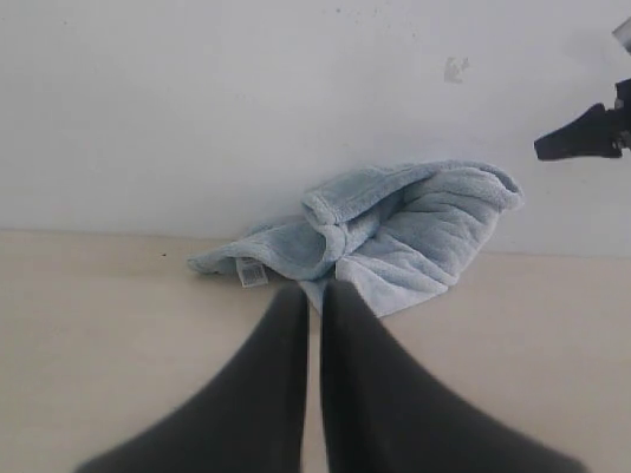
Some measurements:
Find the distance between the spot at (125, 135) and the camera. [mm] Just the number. 620
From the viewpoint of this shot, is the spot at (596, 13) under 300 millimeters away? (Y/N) N
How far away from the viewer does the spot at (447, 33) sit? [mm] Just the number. 601
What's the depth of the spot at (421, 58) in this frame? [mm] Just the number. 612
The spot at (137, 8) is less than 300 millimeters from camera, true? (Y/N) N
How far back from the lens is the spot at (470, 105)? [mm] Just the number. 642
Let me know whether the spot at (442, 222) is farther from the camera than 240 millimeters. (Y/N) Y
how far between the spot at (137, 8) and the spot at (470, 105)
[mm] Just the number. 365
